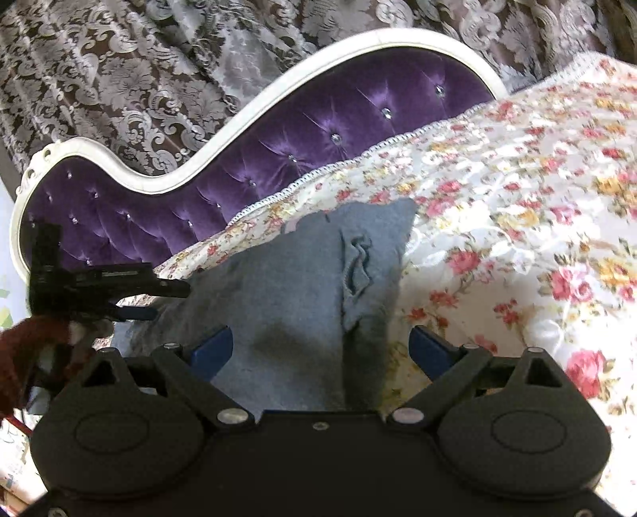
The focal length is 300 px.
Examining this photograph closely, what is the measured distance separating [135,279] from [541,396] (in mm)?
268

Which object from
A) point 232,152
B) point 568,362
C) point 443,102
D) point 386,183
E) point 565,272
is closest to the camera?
point 568,362

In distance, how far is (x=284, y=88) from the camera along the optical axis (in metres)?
0.450

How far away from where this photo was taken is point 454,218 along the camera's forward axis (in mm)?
207

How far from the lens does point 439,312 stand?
153 millimetres

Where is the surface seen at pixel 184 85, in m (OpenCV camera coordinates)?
(-0.271, -0.344, 0.463)

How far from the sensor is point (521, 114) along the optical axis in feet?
0.892

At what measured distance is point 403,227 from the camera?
8.59 inches

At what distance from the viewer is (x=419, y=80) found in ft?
1.282

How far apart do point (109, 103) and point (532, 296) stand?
78.1 cm

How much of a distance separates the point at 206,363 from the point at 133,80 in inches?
27.38

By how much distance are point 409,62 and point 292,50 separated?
0.196 meters

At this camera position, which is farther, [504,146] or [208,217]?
[208,217]

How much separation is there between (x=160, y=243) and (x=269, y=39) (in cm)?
50.3

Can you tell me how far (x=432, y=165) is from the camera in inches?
11.58

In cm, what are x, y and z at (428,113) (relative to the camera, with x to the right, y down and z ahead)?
(16.9, -23.4, 41.0)

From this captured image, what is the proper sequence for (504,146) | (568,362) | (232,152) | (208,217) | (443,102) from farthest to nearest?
(208,217) > (232,152) > (443,102) > (504,146) > (568,362)

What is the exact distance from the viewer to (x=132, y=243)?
2.066ft

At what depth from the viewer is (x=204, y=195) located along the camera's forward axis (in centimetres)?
57.0

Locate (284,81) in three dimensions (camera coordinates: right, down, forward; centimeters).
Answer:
(-6.5, -31.1, 44.6)

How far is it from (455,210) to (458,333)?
0.113 m

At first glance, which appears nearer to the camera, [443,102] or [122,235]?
[443,102]

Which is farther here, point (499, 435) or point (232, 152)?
point (232, 152)
